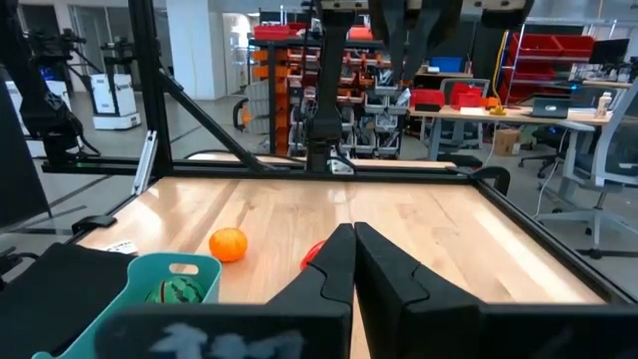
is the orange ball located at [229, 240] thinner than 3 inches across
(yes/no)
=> yes
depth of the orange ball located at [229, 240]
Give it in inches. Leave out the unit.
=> 17
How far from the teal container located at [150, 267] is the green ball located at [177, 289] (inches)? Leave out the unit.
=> 3
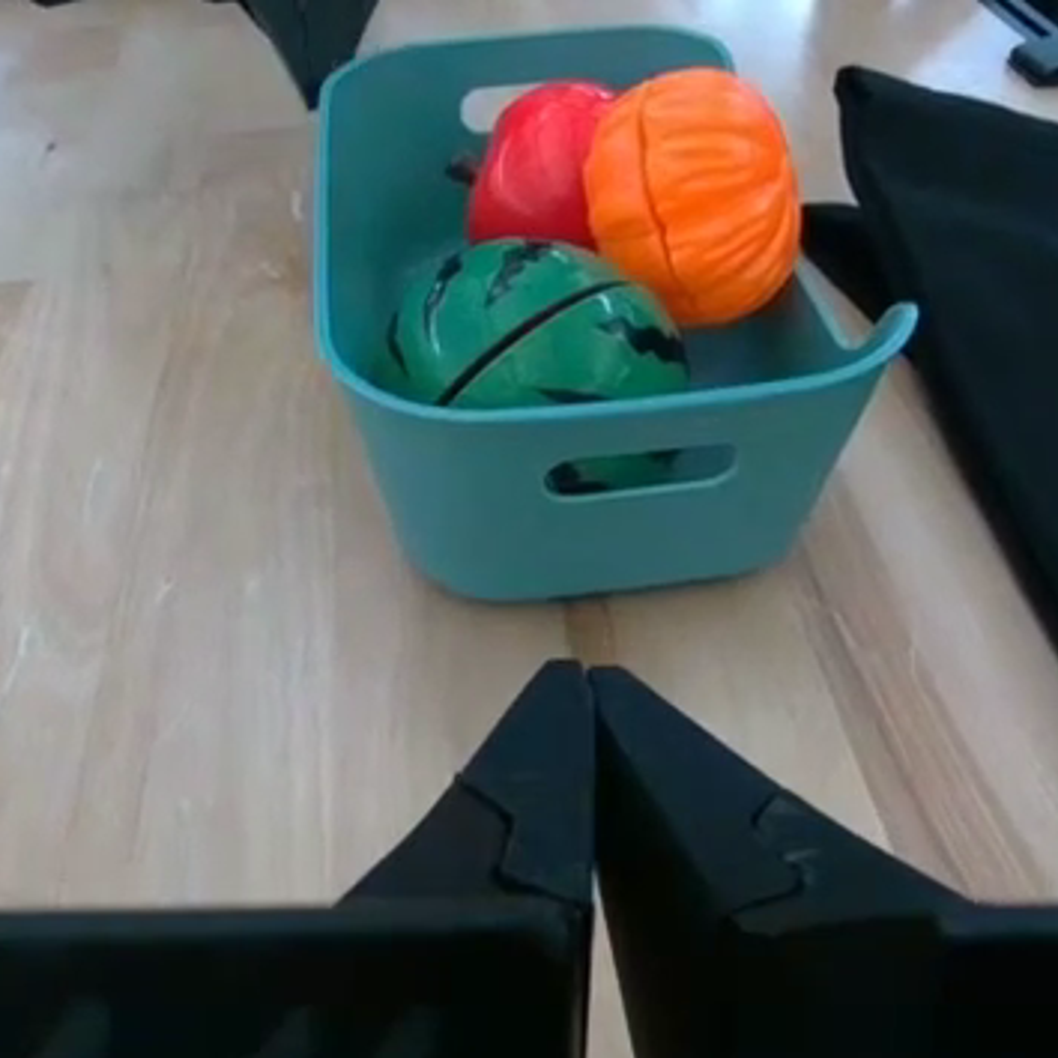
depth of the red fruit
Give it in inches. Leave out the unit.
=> 9
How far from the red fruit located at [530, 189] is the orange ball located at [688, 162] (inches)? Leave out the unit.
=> 2
